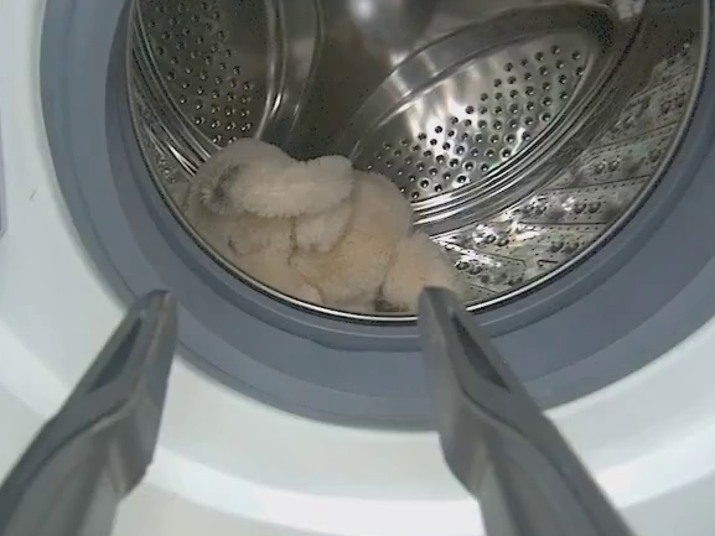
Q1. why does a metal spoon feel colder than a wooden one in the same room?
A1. Metal conducts heat away from your hand faster than wood does.

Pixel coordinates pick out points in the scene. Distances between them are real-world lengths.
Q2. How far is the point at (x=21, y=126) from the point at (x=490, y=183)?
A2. Approximately 52.3 centimeters

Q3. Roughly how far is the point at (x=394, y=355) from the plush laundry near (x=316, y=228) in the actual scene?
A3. Approximately 13.2 centimeters

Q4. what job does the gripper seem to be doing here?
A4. It seems to be loading or unloading a washing machine.

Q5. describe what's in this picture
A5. A two-fingered gripper is in front of an open front-loading washer with a fluffy cream-coloured item at the bottom of its drum.

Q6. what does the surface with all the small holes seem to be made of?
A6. It looks like shiny metal, probably stainless steel.

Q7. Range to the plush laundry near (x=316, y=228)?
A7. Approximately 46.9 centimeters

